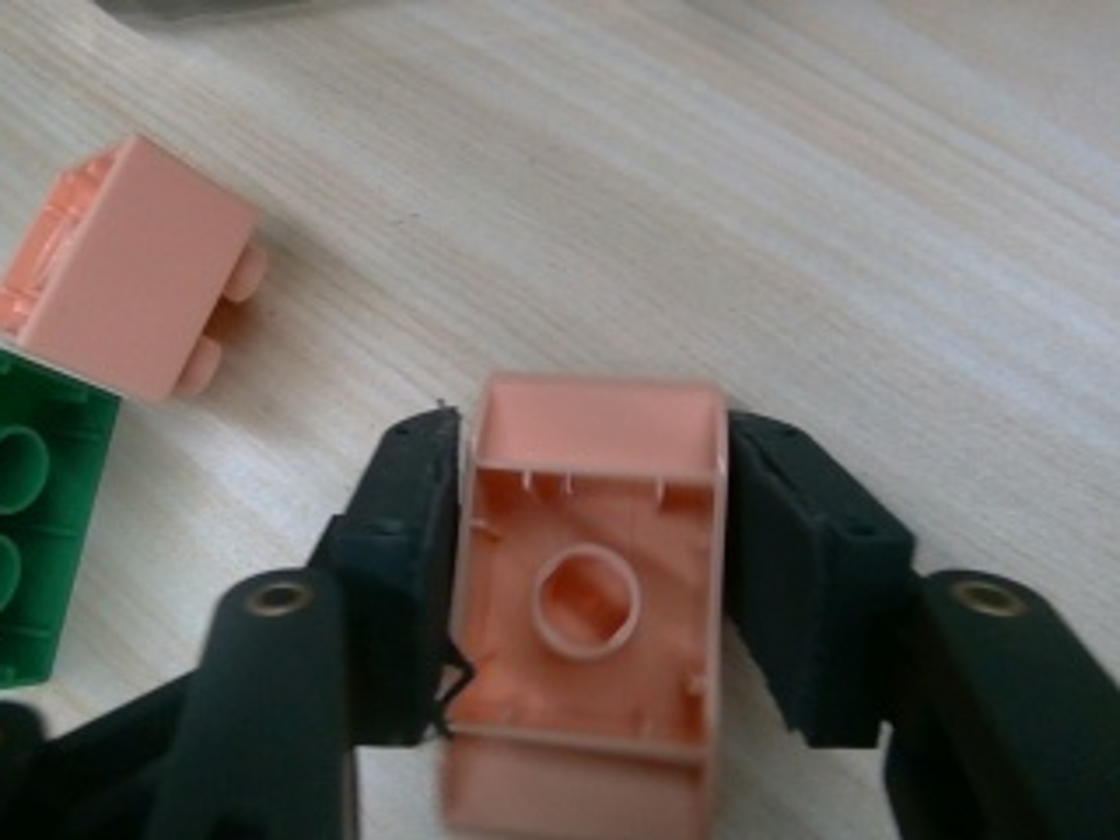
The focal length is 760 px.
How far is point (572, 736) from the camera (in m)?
0.078
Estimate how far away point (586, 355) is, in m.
0.121
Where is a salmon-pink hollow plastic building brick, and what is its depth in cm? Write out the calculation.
Position in the image: (134, 253)
Edge pixels: (81, 374), (195, 169)
Apparent size = √((195 - 81)² + (374 - 169)²) = 235 px
Real size ≈ 3.1 cm
Depth = focal length · real size / apparent size = 760 · 3.1 / 235 = 10.0 cm
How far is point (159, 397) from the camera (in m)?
0.106
